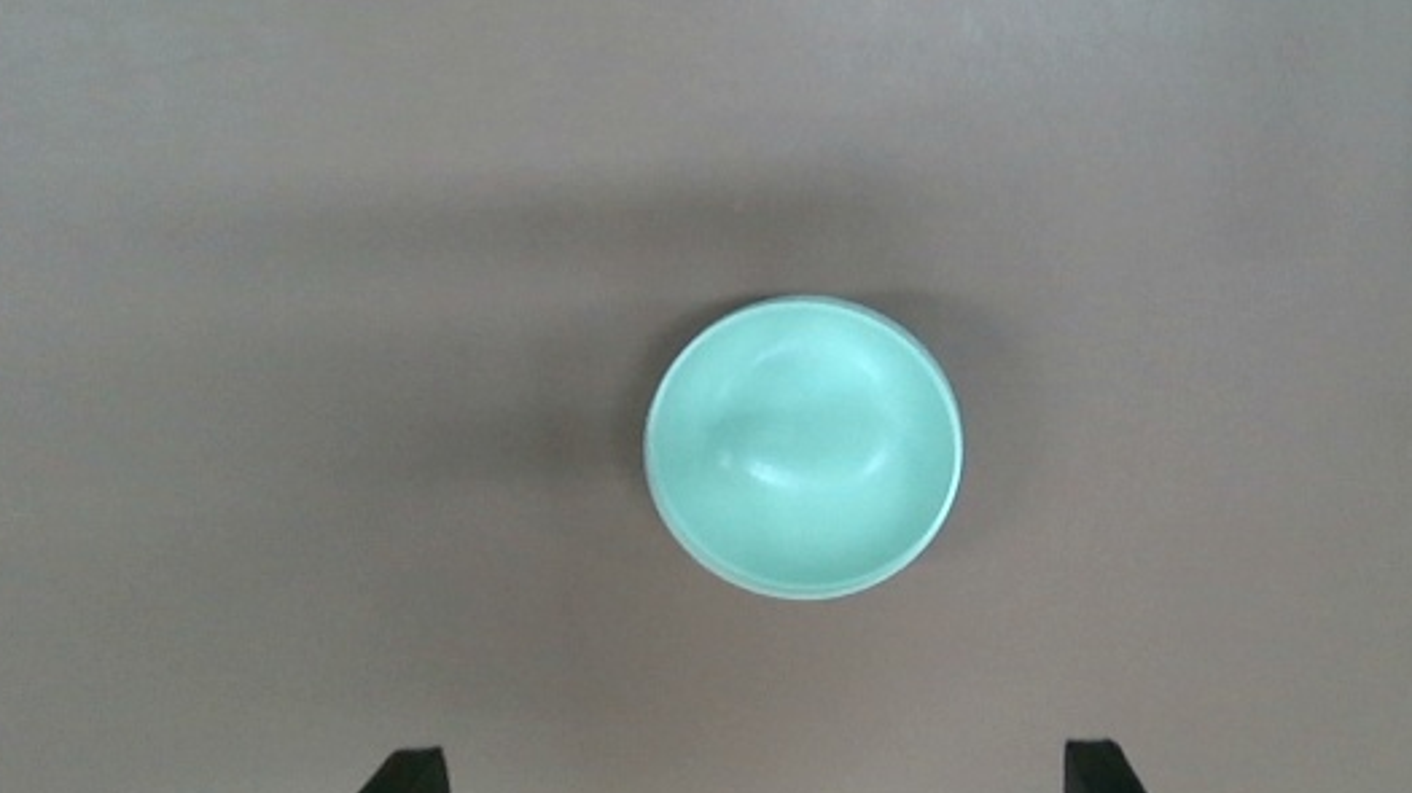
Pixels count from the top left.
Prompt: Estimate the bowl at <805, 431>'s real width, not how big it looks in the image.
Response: My estimate is 14.0 centimetres.

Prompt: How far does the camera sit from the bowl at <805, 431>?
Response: The bowl at <805, 431> sits about 48.6 centimetres away.

